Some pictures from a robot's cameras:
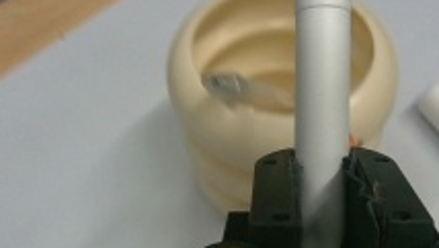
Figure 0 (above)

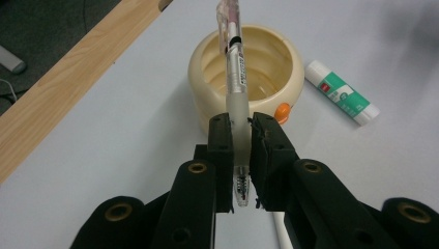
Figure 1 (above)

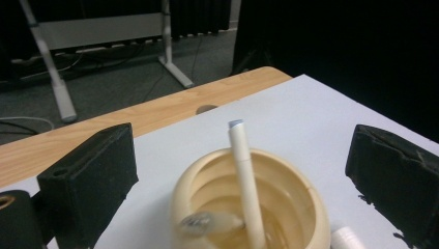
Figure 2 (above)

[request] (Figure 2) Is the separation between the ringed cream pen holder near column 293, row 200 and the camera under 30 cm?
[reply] Yes
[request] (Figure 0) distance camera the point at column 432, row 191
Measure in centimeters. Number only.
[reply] 24.9
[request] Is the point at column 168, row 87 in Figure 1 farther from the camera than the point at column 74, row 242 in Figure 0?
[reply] Yes
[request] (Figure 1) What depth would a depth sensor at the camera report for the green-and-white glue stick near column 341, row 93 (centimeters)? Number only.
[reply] 26.3
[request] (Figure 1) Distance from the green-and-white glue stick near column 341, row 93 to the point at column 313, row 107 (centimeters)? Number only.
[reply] 3.6
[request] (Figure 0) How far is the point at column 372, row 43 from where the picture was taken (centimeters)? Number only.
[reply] 19.0
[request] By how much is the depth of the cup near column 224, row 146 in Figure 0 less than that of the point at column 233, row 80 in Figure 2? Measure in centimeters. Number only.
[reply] 31.4
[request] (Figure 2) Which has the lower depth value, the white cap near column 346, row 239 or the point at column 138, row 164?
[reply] white cap near column 346, row 239
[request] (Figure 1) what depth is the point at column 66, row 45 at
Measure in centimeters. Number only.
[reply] 114.8
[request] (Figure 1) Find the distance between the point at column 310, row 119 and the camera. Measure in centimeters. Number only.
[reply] 27.6
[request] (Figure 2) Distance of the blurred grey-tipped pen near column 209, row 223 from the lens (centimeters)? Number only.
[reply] 12.3
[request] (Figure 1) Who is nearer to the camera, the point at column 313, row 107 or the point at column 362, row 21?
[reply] point at column 313, row 107
